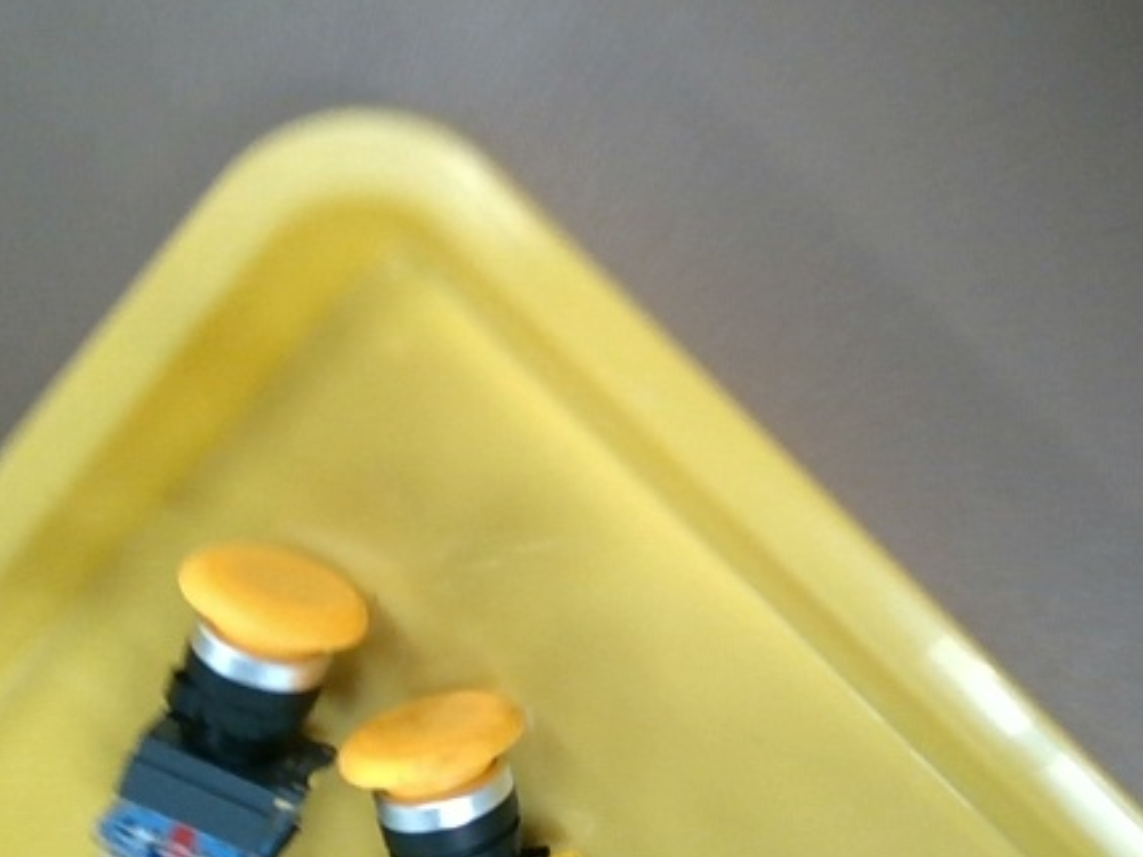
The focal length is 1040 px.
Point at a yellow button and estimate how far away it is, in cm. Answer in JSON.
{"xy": [273, 602], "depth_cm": 21.2}
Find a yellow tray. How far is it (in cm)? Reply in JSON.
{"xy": [369, 369], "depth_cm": 22.7}
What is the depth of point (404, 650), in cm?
24.0
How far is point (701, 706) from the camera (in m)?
0.233
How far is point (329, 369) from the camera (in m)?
0.228
